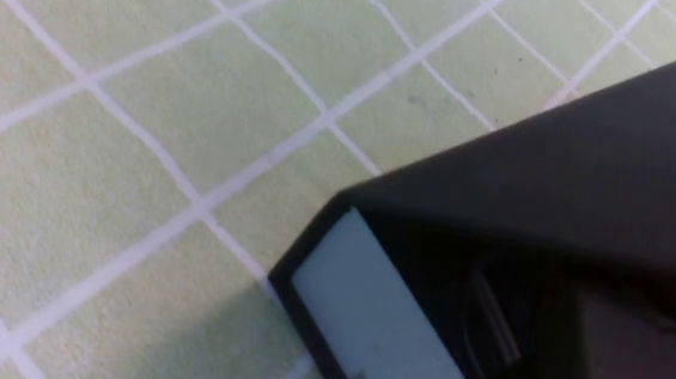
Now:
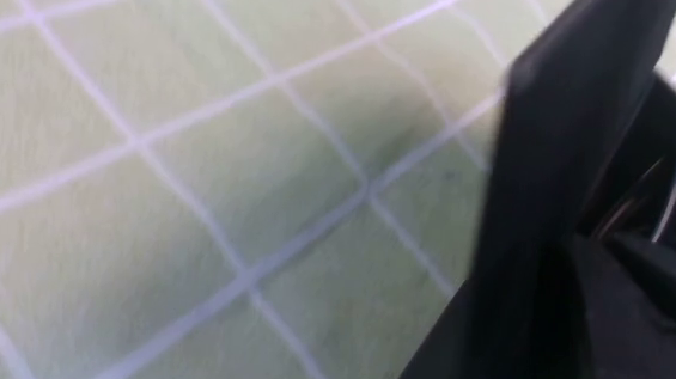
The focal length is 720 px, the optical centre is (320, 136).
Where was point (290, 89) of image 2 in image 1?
[245, 22]
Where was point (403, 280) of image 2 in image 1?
hidden
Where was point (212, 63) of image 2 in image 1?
[163, 2]
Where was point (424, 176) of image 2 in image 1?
[386, 100]
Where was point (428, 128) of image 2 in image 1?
[391, 54]
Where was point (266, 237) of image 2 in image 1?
[221, 164]
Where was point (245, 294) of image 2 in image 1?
[202, 218]
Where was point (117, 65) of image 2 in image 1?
[66, 7]
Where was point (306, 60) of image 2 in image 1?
out of view
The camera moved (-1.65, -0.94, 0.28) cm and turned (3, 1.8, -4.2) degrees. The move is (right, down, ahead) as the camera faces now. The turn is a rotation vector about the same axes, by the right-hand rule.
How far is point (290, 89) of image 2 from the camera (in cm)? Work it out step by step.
In image 1: (245, 22)
Lens distortion: small
Corrected for the turn = (245, 22) rotated by (-3, -1.8, 4.2) degrees = (230, 54)
Disparity in x = 230 - 290 = -60 px
Pixels from centre = 230 - 320 = -90 px
Depth = (focal length · move right - pixels from centre · move ahead) / disparity = (720 · (-1.65) - (-90) · 0.28) / (-60) = (-1188 - (-25.2)) / (-60) = -1162.8 / (-60) = 19.4 cm
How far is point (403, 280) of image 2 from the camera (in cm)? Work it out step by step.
In image 1: hidden, so can't triangulate
Depth ≈ 17.8 cm
